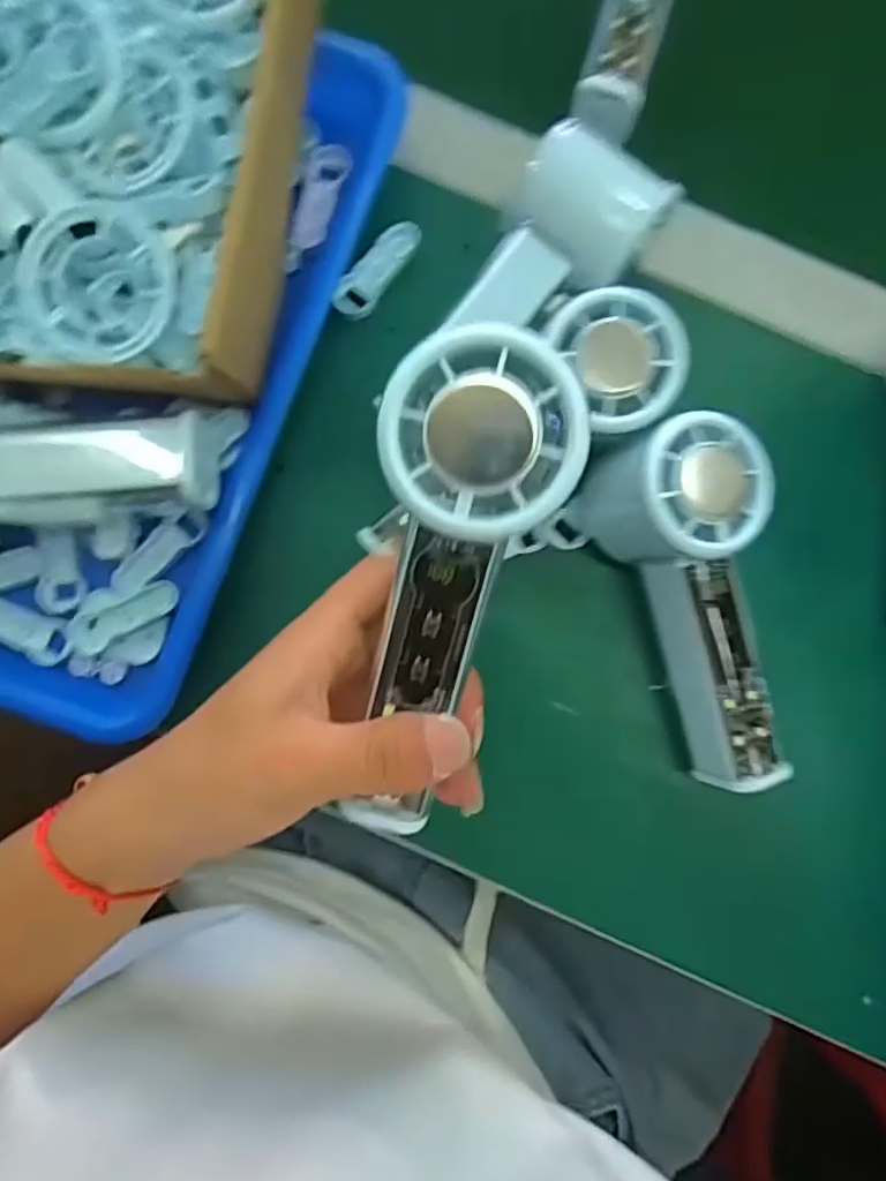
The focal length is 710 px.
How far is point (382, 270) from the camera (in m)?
0.339
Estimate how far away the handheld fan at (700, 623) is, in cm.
29.5
